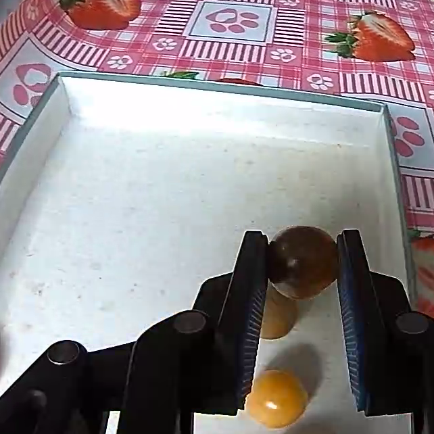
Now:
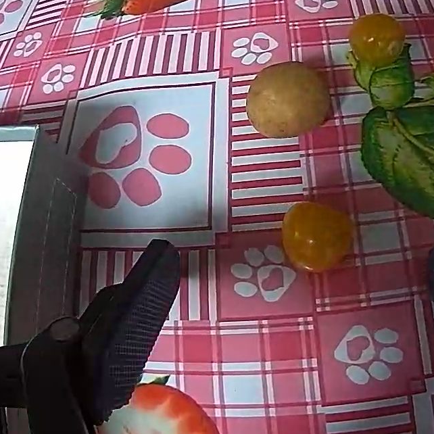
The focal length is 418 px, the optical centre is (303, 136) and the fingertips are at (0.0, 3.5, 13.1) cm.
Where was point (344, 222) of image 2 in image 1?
out of view
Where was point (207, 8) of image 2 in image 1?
[408, 69]
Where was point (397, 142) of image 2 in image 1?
out of view
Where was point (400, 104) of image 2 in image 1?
out of view
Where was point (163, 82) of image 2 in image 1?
[397, 101]
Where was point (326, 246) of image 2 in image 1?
out of view
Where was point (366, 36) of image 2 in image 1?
out of view
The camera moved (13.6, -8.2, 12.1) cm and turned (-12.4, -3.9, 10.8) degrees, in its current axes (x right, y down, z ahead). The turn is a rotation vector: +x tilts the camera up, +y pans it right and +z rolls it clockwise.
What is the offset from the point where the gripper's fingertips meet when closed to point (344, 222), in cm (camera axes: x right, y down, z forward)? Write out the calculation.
In image 1: out of view, so can't triangulate
Estimated depth ≈ 11.7 cm
Right of the camera = (x - centre x) × depth / focal length = (344 - 303) × 11.7 / 418 = 1.1 cm
Down from the camera = (y - centre y) × depth / focal length = (222 - 136) × 11.7 / 418 = 2.4 cm
Offset = (right, down, depth) - fingertips = (1.1, 2.4, 11.7) - (0.0, 3.5, 13.1) = (1.1, -1.1, -1.4) cm
Would the fingertips close on that exact spot? maybe
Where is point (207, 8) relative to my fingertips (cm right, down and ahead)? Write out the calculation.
In image 1: (408, 69)
Lens distortion: small
Without the rotation = (408, 69) rotated by (12.4, 3.9, -10.8) degrees = (422, -54)
Disparity in x = 422 - 207 = 215 px
Pixels from centre = 422 - 303 = 119 px
Depth = (focal length × move right - pixels from centre × move ahead) / disparity = (418 × 13.6 - 119 × 12.1) / 215 = (5684.8 - 1439.9) / 215 = 4244.9 / 215 = 19.7 cm
Right of the camera ≈ -4.7 cm
Down from the camera ≈ -6.3 cm
Offset = (right, down, depth) - fingertips = (-4.7, -6.3, 19.7) - (0.0, 3.5, 13.1) = (-4.7, -9.8, 6.6) cm
Would the fingertips close on that exact spot? no
